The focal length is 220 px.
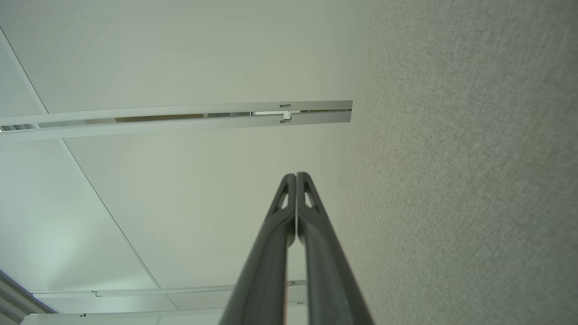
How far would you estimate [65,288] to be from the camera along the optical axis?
108.4 cm

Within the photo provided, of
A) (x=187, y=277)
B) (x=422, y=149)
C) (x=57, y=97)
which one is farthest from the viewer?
(x=187, y=277)

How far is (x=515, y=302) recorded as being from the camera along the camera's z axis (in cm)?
12.6

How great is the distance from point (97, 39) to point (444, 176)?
0.811m

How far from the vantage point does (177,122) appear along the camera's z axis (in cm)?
68.9

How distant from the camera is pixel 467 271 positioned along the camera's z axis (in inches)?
6.26

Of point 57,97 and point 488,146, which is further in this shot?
point 57,97

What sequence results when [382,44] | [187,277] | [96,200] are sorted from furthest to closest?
[187,277] > [96,200] > [382,44]

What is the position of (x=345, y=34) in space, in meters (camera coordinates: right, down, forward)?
(0.159, -0.356, 0.616)

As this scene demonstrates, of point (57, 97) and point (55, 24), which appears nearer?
point (55, 24)

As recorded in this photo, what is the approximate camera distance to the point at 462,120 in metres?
0.158

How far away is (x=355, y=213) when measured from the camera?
38.9cm

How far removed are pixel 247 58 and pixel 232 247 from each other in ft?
2.667

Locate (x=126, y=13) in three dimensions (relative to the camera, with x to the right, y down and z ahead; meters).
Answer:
(-0.408, -0.373, 0.540)

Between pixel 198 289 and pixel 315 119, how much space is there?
107.9cm

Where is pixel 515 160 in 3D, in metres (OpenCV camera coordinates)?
(0.131, 0.000, 0.124)

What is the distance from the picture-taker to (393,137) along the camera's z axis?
0.251 metres

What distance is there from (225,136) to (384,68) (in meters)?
0.573

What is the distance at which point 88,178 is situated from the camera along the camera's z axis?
0.766 metres

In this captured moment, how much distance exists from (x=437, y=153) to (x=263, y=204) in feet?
2.569

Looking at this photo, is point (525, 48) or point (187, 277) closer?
point (525, 48)

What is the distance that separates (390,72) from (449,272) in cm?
20.9

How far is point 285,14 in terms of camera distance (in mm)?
582
